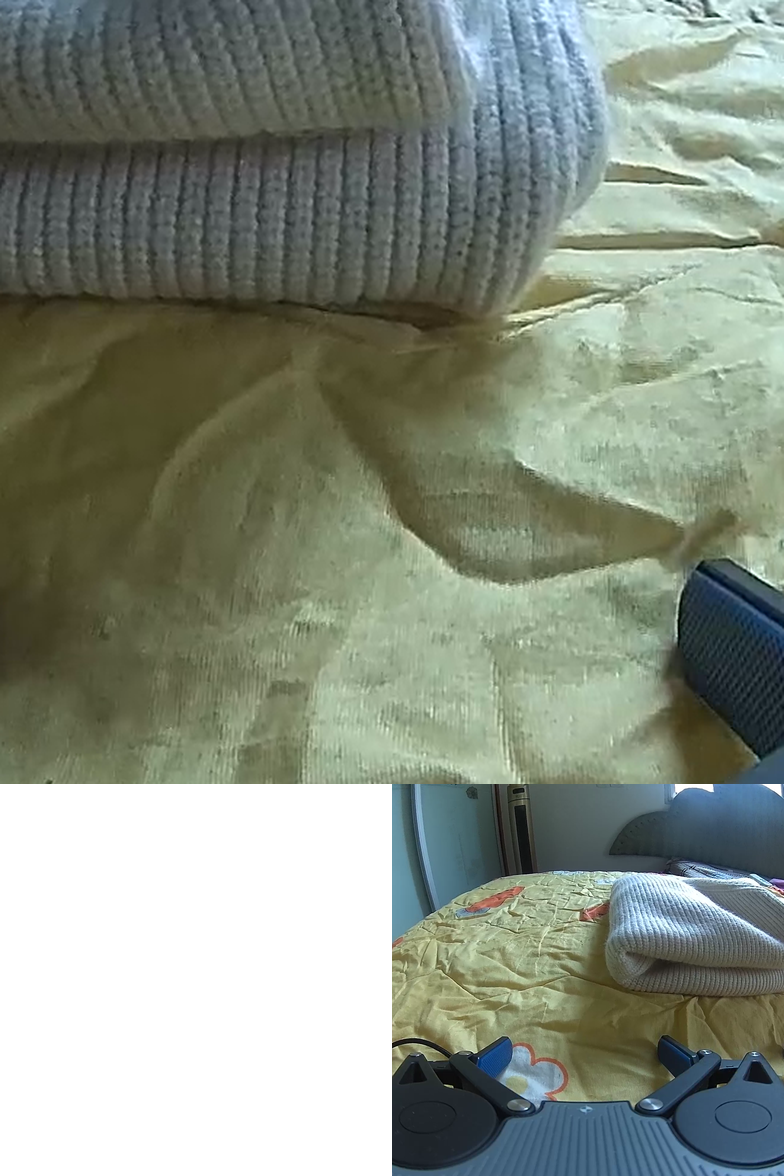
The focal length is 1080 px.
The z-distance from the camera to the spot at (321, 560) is 6 in.
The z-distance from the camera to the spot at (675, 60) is 11 in.
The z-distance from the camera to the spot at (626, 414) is 7 in.
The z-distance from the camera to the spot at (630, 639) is 6 in.
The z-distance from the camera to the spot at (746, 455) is 7 in.
